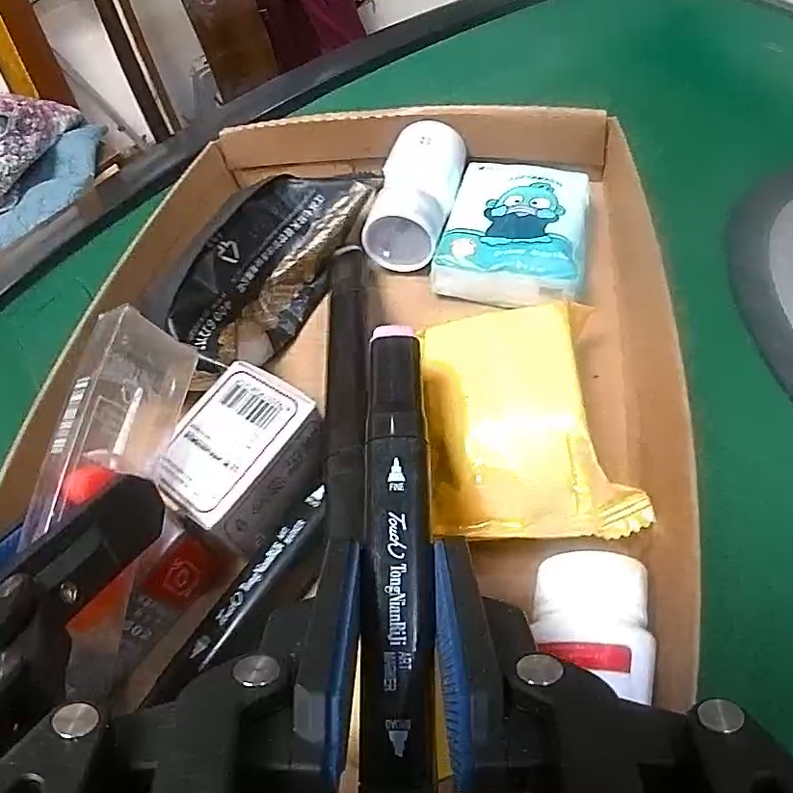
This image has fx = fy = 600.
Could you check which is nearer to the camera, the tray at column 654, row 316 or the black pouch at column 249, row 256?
the tray

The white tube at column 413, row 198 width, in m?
0.028 metres

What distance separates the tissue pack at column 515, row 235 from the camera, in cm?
20.8 centimetres

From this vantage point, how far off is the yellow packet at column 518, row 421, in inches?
6.1 inches

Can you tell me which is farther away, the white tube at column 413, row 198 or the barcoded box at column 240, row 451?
the white tube

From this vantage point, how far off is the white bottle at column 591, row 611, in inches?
4.6 inches

